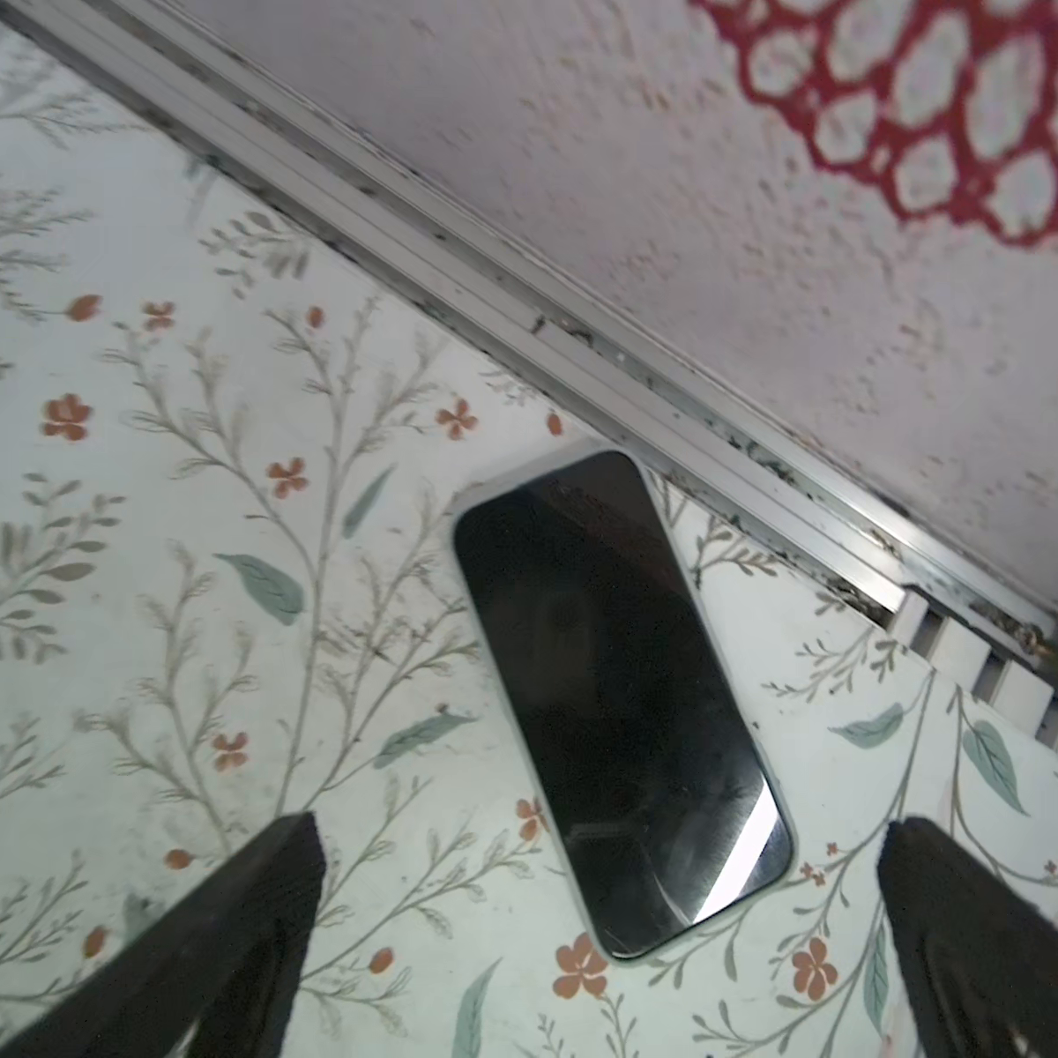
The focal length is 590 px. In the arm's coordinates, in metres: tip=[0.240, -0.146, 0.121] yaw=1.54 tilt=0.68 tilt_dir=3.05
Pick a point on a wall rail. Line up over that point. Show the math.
Wall rail: pixel (681, 393)
Where the gripper would land: (586, 749)
Error right in the image ≈ 0.046 m
Error up in the image ≈ 0.141 m
Image right, in the arm's axes = (cos(yaw), sin(yaw)) = (cos(1.54), sin(1.54)) = (0.031, 1.000)
Image up, in the arm's axes = (-sin(yaw), cos(yaw)) = (-1.000, 0.031)
Move = error right × image right + error up × image up = 0.046 × (0.031, 1.000) + 0.141 × (-1.000, 0.031) = (-0.140, 0.050) m
Goal = tip + move = (0.240, -0.146) + (-0.140, 0.050) = (0.100, -0.096) m
Distance to move = √((-0.140)² + 0.050²) = 0.149 m
Already lined up (within 0.02 m)? 0.149 ≥ 0.02, so no
